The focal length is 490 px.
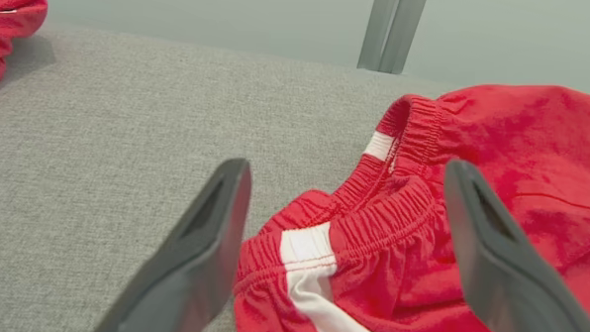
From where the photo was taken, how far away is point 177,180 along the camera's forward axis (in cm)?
26.5

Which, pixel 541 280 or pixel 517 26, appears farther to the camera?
pixel 517 26

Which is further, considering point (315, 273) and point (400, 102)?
point (400, 102)

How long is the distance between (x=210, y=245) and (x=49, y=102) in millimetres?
269

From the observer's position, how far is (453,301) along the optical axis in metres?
0.22

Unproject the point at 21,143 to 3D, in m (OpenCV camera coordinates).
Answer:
(-0.149, -0.013, 0.273)

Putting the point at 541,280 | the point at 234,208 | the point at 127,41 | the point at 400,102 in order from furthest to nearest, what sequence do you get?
the point at 127,41 > the point at 400,102 > the point at 234,208 > the point at 541,280

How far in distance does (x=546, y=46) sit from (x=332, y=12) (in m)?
0.36

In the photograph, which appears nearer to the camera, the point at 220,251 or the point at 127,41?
the point at 220,251

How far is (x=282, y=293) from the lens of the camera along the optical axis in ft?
0.59

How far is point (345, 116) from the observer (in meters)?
0.35

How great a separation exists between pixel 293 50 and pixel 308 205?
1.785 ft

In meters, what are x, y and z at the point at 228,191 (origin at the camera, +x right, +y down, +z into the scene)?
(-0.012, 0.005, 0.094)

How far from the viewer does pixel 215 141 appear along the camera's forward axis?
0.30 meters

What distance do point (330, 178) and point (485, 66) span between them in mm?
584

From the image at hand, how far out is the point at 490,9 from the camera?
704 mm

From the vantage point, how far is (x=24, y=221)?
0.23 meters

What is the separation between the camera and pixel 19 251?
0.714ft

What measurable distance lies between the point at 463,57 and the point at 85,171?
2.120 feet

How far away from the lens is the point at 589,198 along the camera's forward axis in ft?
0.78

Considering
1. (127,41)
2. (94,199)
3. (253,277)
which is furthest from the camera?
(127,41)

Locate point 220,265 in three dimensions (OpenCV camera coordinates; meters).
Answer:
(-0.013, 0.017, 0.085)

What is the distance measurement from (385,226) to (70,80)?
0.805 feet
